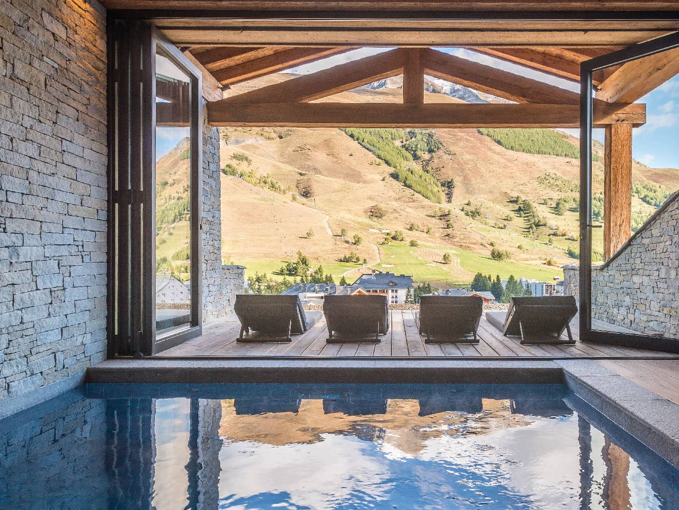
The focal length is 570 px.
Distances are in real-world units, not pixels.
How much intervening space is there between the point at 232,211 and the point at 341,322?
1635 centimetres

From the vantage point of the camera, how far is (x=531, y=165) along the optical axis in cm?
2153

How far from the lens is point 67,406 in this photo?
163 inches

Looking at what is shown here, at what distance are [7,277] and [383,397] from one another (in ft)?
8.55

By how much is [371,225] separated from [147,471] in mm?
20433

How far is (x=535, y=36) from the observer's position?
17.2 ft

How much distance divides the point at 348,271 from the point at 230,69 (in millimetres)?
12772

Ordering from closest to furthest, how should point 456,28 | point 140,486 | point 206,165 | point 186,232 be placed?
point 140,486 < point 456,28 < point 186,232 < point 206,165

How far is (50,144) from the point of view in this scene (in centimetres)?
436

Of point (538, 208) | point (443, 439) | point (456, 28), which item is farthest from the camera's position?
point (538, 208)

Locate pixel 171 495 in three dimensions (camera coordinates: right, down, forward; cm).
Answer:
(-73, 106, 257)

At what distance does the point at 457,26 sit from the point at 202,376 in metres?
3.67

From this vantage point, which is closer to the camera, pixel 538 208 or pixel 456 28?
pixel 456 28

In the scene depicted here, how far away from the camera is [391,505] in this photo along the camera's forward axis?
2389mm

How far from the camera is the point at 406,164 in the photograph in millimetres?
25567

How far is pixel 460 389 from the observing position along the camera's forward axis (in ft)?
14.0

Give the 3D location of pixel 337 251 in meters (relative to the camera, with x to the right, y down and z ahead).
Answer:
(0.01, -0.10, 21.29)

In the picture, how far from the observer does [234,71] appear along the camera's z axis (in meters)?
7.65

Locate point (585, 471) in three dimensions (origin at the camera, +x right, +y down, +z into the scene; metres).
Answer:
(1.22, 1.07, 2.67)

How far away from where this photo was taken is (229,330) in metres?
6.80

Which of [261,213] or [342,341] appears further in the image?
[261,213]

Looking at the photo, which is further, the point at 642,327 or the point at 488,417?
the point at 642,327

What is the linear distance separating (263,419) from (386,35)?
3.57 metres
